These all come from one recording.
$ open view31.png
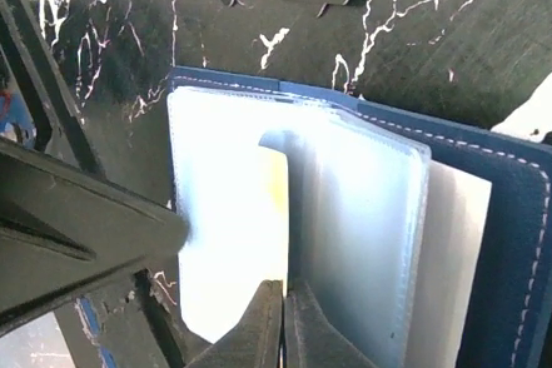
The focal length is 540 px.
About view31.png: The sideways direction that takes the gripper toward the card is right.
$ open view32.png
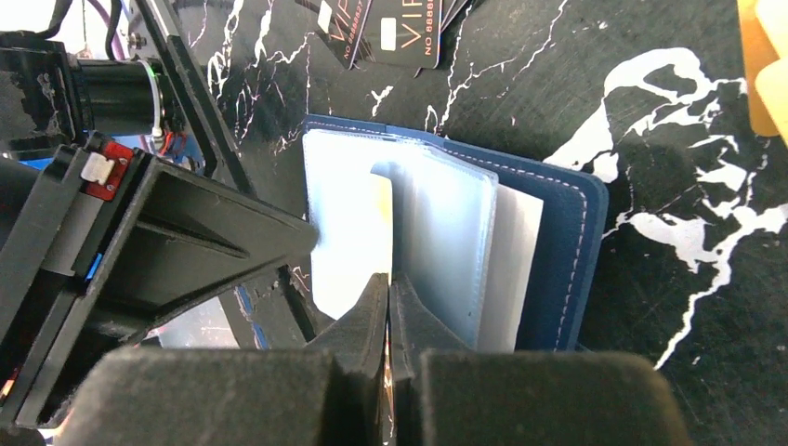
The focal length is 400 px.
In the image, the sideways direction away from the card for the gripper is left.
